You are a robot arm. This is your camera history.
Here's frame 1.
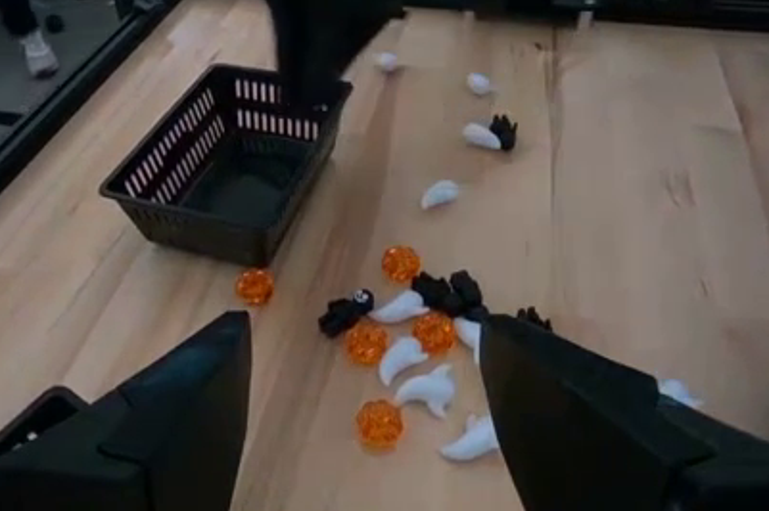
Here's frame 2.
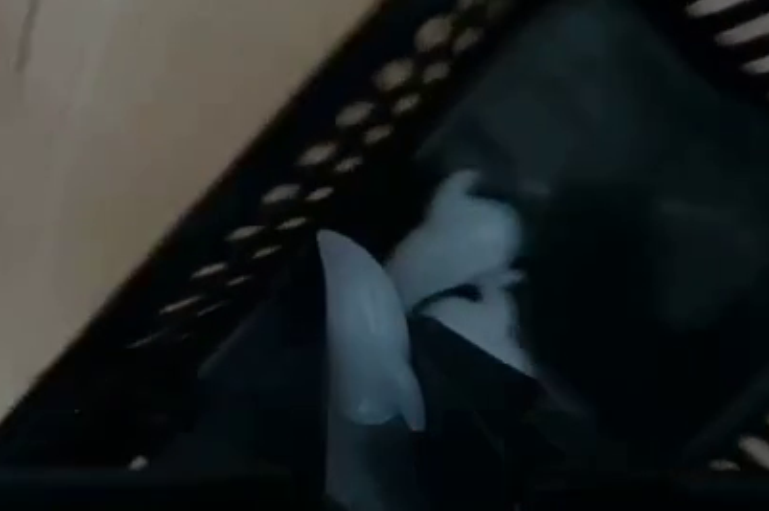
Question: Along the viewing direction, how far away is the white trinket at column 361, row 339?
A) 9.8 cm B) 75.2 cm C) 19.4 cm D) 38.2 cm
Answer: A

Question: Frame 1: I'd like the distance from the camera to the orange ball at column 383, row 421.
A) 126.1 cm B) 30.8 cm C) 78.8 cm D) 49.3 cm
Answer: B

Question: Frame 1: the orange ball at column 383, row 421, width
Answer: 2.4 cm

